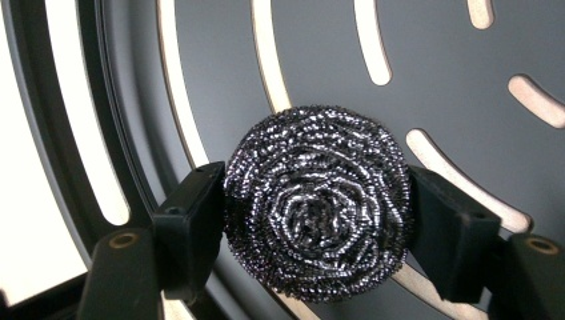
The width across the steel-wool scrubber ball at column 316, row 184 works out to 4 cm.
